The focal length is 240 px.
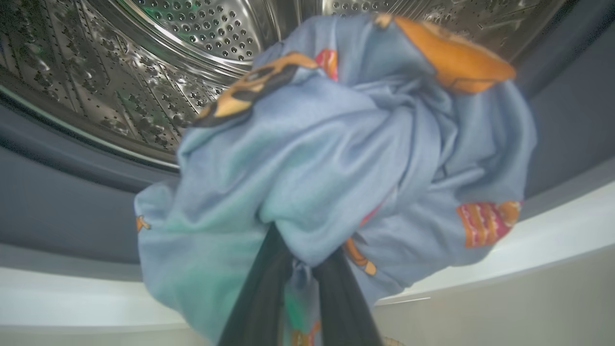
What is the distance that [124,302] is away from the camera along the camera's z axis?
180 mm

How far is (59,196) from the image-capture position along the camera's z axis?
122 mm

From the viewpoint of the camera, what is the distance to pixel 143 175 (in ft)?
0.535

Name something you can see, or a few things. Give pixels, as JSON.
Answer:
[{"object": "grey-blue rubber ring", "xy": [63, 192]}, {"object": "steel drum", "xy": [144, 72]}, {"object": "light blue printed clothes", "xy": [336, 158]}]

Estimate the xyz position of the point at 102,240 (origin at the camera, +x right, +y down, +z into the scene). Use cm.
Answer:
(-11.1, 2.9, 12.5)

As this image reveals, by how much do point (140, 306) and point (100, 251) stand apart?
0.095 m

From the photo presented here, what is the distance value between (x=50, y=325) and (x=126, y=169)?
0.401 ft

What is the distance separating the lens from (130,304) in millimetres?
183

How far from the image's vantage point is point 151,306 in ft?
0.635

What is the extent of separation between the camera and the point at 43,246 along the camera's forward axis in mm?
106

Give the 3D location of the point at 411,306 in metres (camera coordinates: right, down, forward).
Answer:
(0.201, 0.233, 0.453)

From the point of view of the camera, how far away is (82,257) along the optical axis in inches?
4.54

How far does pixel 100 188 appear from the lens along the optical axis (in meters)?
0.139

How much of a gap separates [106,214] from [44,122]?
6.7 cm

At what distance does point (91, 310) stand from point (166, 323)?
0.058 metres
